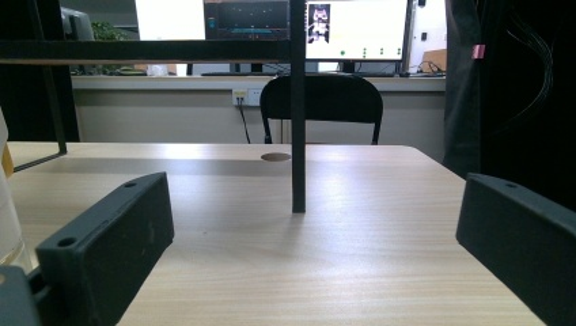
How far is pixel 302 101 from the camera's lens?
0.197 metres

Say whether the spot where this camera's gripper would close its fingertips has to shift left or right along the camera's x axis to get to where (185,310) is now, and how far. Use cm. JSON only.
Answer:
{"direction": "left", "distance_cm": 5.6}

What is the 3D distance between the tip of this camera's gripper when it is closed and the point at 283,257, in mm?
82

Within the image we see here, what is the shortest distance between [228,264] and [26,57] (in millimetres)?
228

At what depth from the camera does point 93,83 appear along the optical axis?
1446 millimetres

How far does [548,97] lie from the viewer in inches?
43.84

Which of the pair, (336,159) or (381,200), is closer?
(381,200)

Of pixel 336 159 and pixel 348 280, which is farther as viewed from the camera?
pixel 336 159

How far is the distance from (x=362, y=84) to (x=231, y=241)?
0.848 m

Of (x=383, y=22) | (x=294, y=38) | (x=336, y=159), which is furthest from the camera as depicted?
(x=383, y=22)

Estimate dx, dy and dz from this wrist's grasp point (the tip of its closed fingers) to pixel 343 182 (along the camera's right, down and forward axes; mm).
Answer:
(47, 14, 186)

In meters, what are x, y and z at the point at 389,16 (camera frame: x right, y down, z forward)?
(0.573, -0.822, 1.657)

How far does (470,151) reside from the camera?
1.171 m

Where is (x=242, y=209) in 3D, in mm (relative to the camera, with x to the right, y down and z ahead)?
(-36, 38, 240)

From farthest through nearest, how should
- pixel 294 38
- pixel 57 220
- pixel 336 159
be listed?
pixel 336 159 > pixel 57 220 > pixel 294 38

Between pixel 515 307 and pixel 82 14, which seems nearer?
pixel 515 307

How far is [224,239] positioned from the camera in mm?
196

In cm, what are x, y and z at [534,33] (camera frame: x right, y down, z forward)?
(92.8, -48.7, 110.4)

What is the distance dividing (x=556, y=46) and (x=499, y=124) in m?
0.318

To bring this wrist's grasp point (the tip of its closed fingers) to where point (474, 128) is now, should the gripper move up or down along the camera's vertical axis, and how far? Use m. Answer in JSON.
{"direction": "up", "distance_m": 0.141}

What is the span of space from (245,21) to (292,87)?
172.8 centimetres

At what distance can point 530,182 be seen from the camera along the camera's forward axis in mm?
1199

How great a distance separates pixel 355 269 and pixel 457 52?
1.315 meters

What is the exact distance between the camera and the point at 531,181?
1195 mm

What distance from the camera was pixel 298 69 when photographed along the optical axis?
0.191 m

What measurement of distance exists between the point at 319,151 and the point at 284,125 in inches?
39.42

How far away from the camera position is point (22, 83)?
124.4cm
